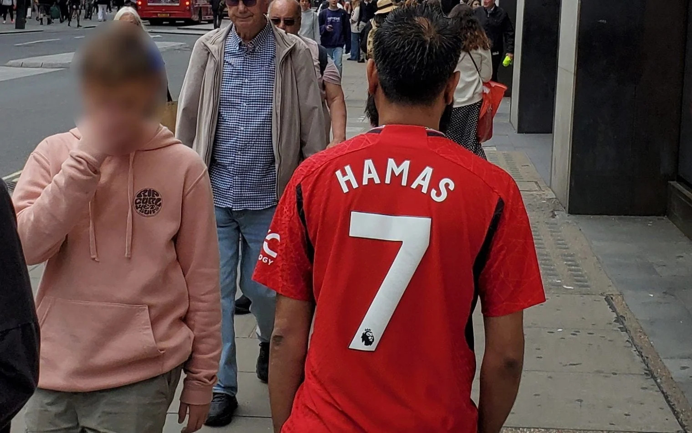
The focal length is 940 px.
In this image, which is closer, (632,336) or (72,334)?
(72,334)

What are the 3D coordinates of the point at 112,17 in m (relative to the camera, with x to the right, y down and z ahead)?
(-0.78, -0.67, 3.15)

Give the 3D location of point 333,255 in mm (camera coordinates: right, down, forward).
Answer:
(-28, 83, 2029)

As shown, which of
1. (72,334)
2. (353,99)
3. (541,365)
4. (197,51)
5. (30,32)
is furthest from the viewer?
(30,32)

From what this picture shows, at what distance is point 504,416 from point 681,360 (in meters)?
3.33

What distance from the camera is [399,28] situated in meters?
2.10

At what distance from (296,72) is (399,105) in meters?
2.32

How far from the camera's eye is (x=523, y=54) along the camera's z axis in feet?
44.5

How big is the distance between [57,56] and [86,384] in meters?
21.9

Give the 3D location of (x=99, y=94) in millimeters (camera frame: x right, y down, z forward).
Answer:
(-608, -301, 2324)

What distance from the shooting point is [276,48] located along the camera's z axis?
14.1ft

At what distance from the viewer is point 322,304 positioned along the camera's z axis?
6.79ft

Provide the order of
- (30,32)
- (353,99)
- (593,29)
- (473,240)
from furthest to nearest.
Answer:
(30,32) → (353,99) → (593,29) → (473,240)

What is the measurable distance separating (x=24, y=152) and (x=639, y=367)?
844 centimetres

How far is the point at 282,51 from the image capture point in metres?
4.29

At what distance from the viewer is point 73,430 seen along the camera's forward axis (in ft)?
8.48

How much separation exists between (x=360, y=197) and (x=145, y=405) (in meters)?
1.00

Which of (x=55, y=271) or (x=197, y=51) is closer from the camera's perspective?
(x=55, y=271)

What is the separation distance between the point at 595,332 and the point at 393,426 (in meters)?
3.85

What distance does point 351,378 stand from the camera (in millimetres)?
2033

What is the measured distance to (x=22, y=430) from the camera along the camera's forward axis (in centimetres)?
431

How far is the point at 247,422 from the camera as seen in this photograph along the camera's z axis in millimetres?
4387
